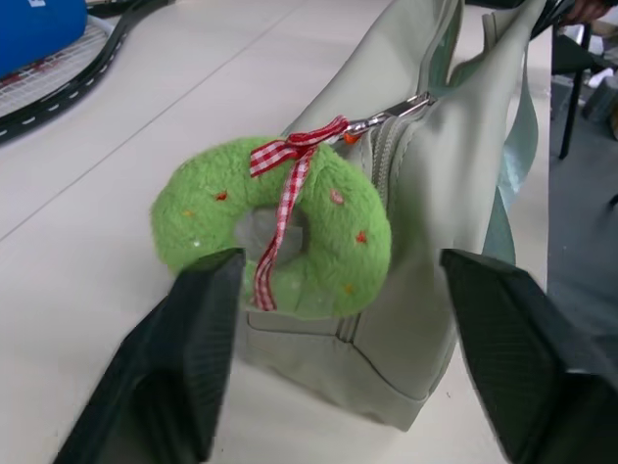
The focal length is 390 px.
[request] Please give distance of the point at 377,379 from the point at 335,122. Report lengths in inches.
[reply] Best guess: 4.2 in.
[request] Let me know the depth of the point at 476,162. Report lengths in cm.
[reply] 12.1 cm, roughly.
